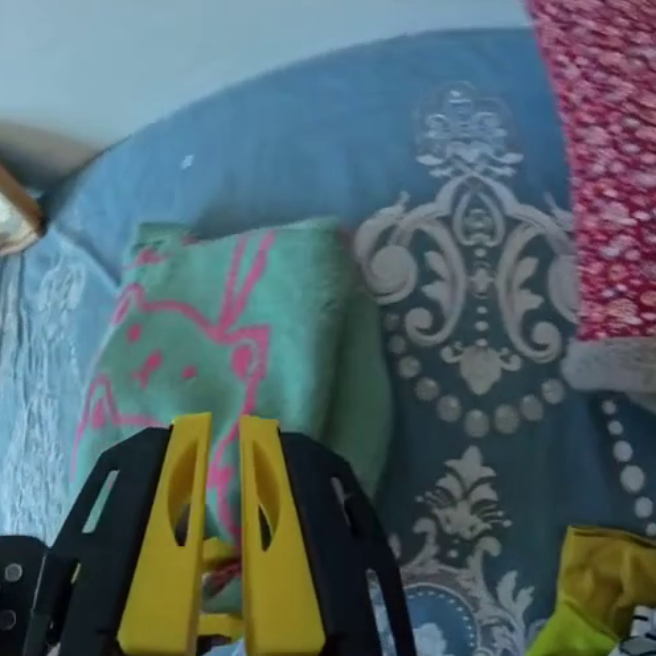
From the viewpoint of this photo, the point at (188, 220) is 0.643 meters away.
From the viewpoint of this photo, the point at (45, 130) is 0.814 meters away.
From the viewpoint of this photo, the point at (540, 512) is 0.316 meters away.
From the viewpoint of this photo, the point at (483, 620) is 0.293 meters away.
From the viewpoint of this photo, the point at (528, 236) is 0.406 meters away.
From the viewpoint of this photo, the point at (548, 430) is 0.340 meters away.
